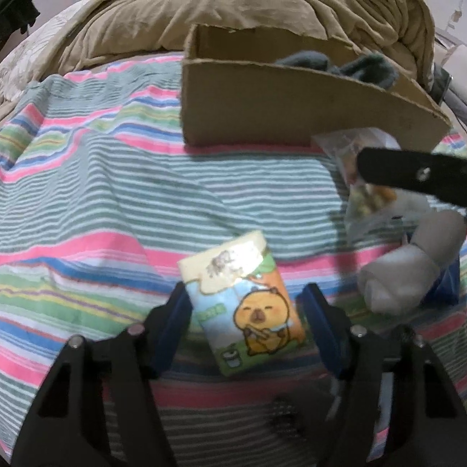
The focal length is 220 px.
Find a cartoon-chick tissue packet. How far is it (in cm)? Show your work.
Position in the image: (244, 310)
Edge pixels: (198, 321), (284, 284)
Size in pixels = √((284 - 198)² + (321 - 284)²) = 94 px
Actual size ≈ 4.3 cm
Distance = focal length × actual size / size in pixels = 220 × 4.3 / 94 = 10.1 cm
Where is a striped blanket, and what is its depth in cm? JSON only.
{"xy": [88, 195], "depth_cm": 9.3}
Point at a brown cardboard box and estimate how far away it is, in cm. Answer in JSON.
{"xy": [236, 96], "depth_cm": 11.1}
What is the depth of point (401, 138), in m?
0.147
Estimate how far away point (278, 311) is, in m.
0.096
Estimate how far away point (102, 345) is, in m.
0.064
